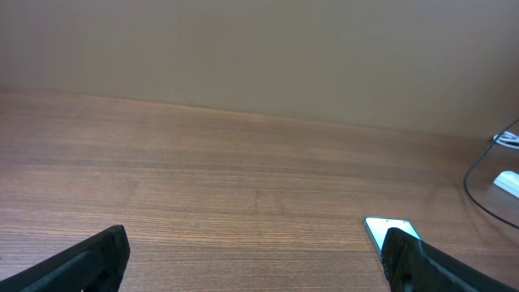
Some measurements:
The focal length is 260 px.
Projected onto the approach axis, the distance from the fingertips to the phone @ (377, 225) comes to 202 millimeters.
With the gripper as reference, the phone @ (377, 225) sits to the right.
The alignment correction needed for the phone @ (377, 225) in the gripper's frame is 160 millimeters to the right and 181 millimeters down.
